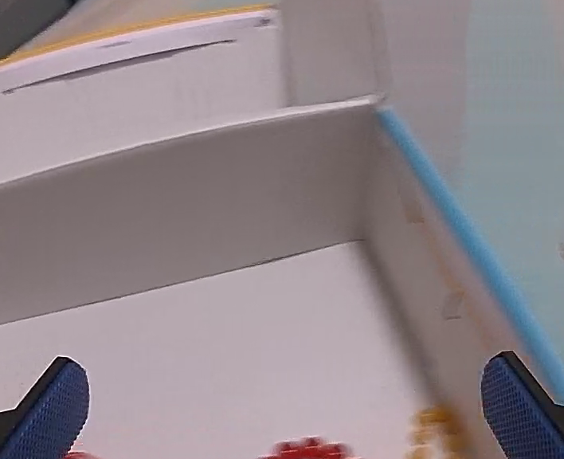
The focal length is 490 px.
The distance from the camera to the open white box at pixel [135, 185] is 27.0 cm.
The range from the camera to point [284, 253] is 34.9 cm.
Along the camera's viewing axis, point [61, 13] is 88.8 cm out.
